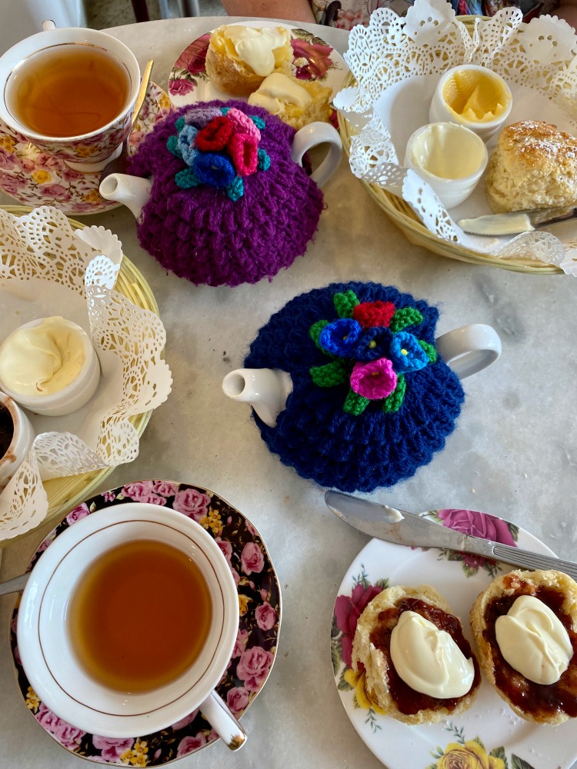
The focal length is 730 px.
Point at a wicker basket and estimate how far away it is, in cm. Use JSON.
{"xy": [419, 228], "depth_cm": 44.8}
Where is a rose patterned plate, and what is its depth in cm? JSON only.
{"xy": [245, 647], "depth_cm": 38.8}
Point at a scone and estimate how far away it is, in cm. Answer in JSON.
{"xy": [415, 656], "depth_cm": 35.9}
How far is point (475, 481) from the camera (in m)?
0.45
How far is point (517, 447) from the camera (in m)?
0.45
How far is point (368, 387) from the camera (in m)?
0.36
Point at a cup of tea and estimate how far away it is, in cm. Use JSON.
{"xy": [130, 624], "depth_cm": 38.7}
